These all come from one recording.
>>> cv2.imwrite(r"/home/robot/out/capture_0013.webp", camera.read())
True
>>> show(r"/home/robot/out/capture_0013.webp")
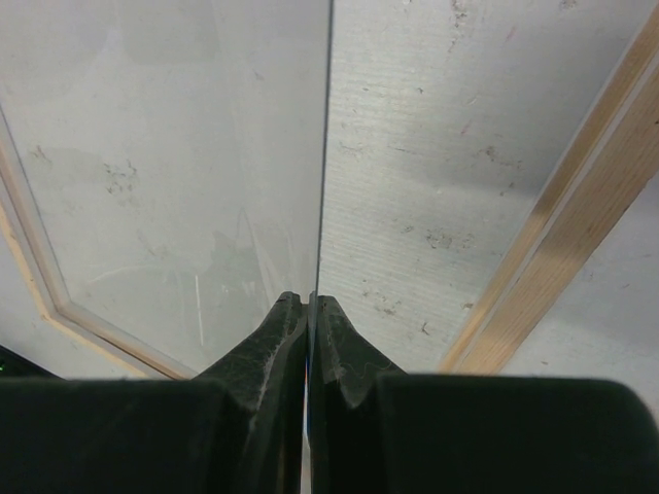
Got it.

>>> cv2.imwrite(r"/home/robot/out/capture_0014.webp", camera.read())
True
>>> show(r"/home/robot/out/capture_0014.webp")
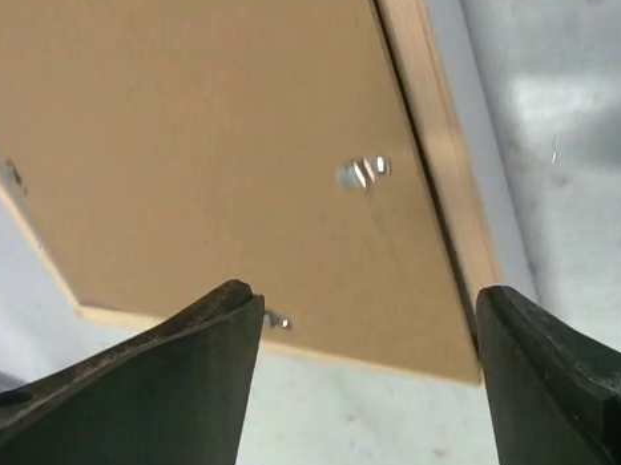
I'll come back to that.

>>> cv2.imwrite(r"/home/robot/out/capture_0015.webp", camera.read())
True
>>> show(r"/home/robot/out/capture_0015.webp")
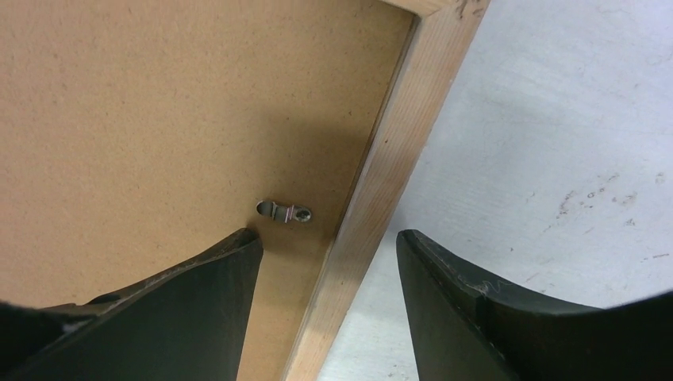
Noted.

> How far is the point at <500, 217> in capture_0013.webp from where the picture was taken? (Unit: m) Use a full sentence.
Along the camera's viewing axis, the point at <500, 217> in capture_0013.webp is 0.170 m out.
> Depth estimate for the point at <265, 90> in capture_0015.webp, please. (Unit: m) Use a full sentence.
Measured from the camera, the point at <265, 90> in capture_0015.webp is 0.126 m away.
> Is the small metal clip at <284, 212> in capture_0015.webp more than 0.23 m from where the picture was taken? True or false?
false
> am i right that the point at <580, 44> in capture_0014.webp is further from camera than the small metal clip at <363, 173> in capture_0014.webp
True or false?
false
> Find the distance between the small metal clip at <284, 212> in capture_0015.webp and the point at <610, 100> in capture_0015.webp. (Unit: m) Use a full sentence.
The point at <610, 100> in capture_0015.webp lies at a distance from the small metal clip at <284, 212> in capture_0015.webp of about 0.130 m.
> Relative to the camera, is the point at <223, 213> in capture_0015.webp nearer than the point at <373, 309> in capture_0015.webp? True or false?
true
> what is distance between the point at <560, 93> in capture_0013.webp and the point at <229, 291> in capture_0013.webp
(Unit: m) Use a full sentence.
The 3D distance between the point at <560, 93> in capture_0013.webp and the point at <229, 291> in capture_0013.webp comes to 0.205 m.
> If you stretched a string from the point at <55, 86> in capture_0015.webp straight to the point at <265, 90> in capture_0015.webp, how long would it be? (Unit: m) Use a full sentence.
The point at <265, 90> in capture_0015.webp lies at a distance from the point at <55, 86> in capture_0015.webp of about 0.083 m.
